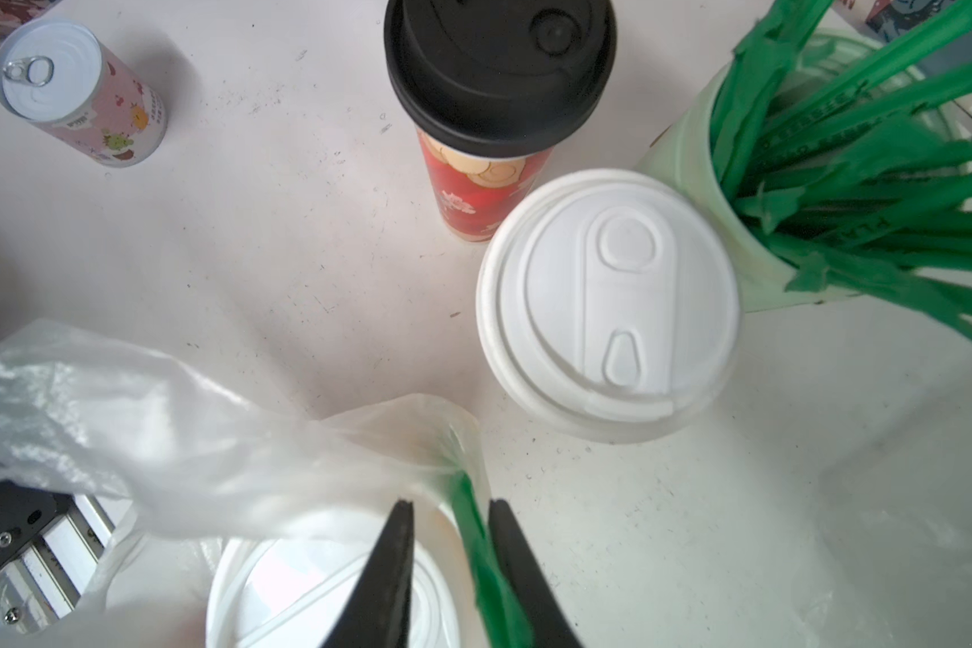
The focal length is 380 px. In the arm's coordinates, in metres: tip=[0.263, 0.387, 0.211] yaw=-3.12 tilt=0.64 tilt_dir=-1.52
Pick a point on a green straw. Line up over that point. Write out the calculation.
Green straw: pixel (478, 549)
Spot straight below the gripper: (458, 423)
Gap right in the image ≈ 0.006 m
Gap up in the image ≈ -0.004 m
Image right, in the arm's axes = (cos(yaw), sin(yaw)) = (cos(-3.12), sin(-3.12)) = (-1.000, -0.022)
Image up, in the arm's axes = (-sin(yaw), cos(yaw)) = (0.022, -1.000)
Move = gap right × image right + gap up × image up = 0.006 × (-1.000, -0.022) + (-0.004) × (0.022, -1.000) = (-0.006, 0.004) m
Target = tip + move = (0.263, 0.387) + (-0.006, 0.004) = (0.257, 0.391) m
Distance to move = √((-0.006)² + 0.004²) = 0.007 m
Lined up before the move (within 0.02 m)? 0.007 < 0.02, so yes
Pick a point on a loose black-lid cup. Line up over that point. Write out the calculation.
Loose black-lid cup: pixel (499, 53)
Spot straight below the gripper: (458, 423)
Gap right in the image ≈ 0.015 m
Gap up in the image ≈ 0.135 m
Image right, in the arm's axes = (cos(yaw), sin(yaw)) = (cos(-3.12), sin(-3.12)) = (-1.000, -0.022)
Image up, in the arm's axes = (-sin(yaw), cos(yaw)) = (0.022, -1.000)
Move = gap right × image right + gap up × image up = 0.015 × (-1.000, -0.022) + 0.135 × (0.022, -1.000) = (-0.012, -0.135) m
Target = tip + move = (0.263, 0.387) + (-0.012, -0.135) = (0.251, 0.252) m
Distance to move = √((-0.012)² + (-0.135)²) = 0.136 m
Lined up before the move (within 0.02 m)? 0.136 ≥ 0.02, so no
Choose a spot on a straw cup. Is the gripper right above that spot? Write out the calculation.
Straw cup: pixel (694, 159)
Spot straight below the gripper: (458, 423)
Gap right in the image ≈ 0.100 m
Gap up in the image ≈ 0.116 m
Image right, in the arm's axes = (cos(yaw), sin(yaw)) = (cos(-3.12), sin(-3.12)) = (-1.000, -0.022)
Image up, in the arm's axes = (-sin(yaw), cos(yaw)) = (0.022, -1.000)
Move = gap right × image right + gap up × image up = 0.100 × (-1.000, -0.022) + 0.116 × (0.022, -1.000) = (-0.097, -0.118) m
Target = tip + move = (0.263, 0.387) + (-0.097, -0.118) = (0.166, 0.269) m
Distance to move = √((-0.097)² + (-0.118)²) = 0.153 m
Lined up (within 0.02 m)? 0.153 ≥ 0.02, so no
